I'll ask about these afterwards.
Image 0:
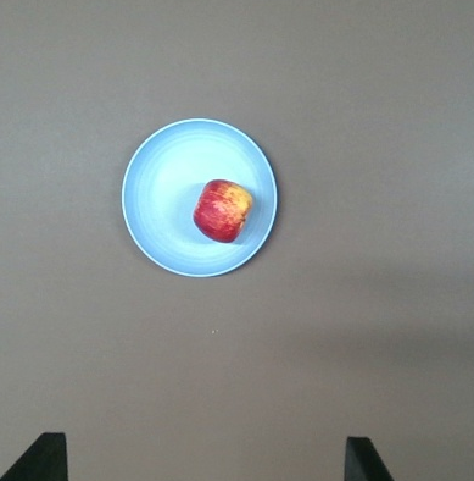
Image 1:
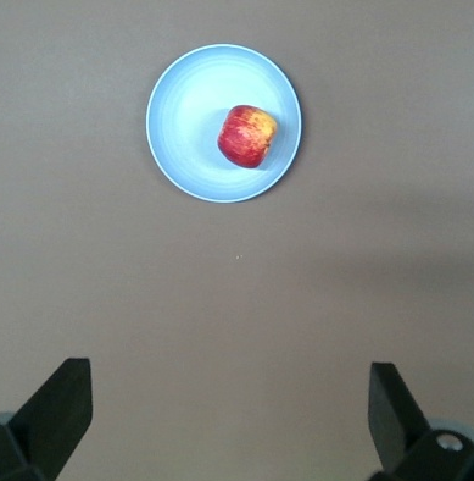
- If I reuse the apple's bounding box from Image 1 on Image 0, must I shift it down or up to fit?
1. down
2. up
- 1. down
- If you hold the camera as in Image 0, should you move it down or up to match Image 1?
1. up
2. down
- 2. down
